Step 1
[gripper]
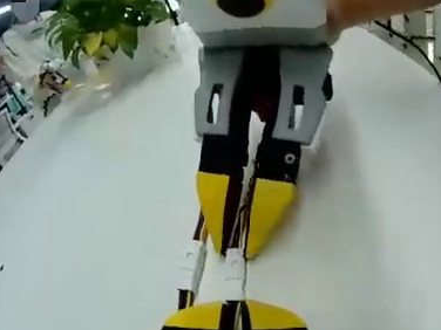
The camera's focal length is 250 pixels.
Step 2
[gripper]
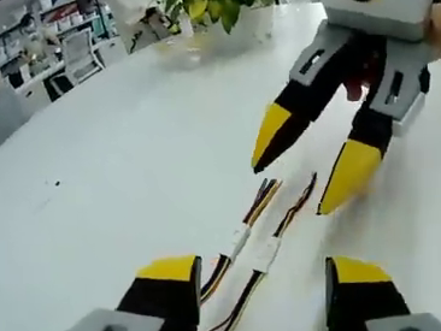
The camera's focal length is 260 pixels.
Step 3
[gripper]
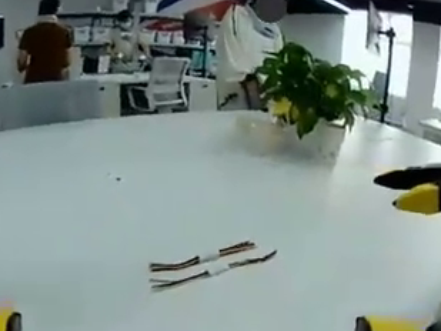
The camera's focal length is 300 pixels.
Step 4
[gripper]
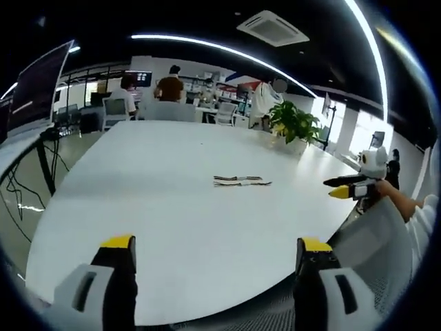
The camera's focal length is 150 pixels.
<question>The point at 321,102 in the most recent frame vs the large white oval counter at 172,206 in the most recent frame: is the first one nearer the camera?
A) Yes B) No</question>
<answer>B)</answer>
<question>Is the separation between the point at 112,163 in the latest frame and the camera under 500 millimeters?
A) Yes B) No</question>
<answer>A)</answer>
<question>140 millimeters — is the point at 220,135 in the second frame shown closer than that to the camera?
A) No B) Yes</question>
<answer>A)</answer>
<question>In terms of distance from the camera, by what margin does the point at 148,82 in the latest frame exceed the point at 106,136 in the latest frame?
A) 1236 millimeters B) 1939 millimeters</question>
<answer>B)</answer>
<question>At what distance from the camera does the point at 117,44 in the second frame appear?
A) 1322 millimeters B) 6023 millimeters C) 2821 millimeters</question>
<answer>C)</answer>
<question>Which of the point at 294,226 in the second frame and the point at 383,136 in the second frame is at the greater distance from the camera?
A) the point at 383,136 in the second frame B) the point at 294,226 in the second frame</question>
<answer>B)</answer>
